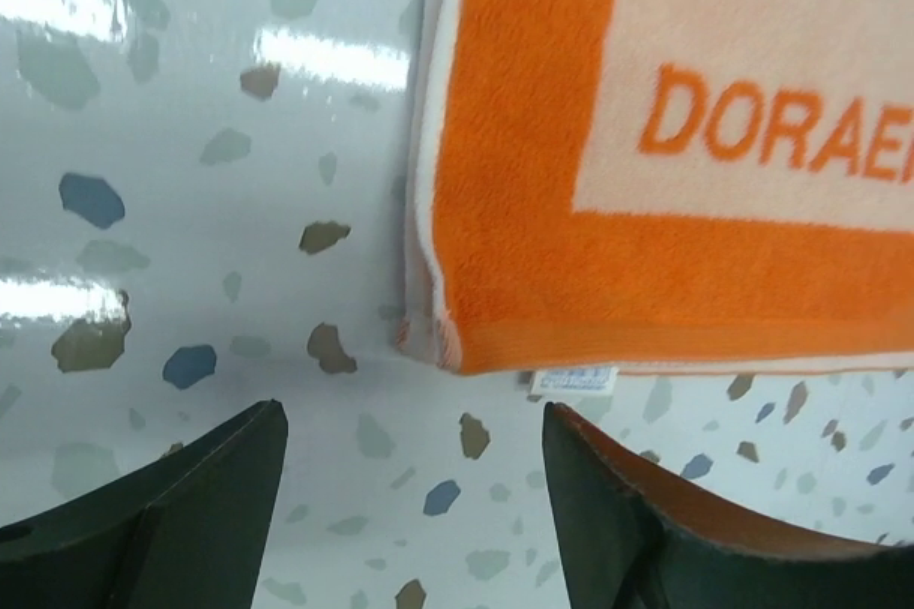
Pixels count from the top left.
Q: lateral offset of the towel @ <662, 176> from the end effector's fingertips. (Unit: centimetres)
8.3 centimetres to the right.

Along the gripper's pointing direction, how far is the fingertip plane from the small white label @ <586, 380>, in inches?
1.8 inches.

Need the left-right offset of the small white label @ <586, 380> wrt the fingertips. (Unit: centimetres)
6.1 centimetres to the right.

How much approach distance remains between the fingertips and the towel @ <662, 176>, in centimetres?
8.6 centimetres.

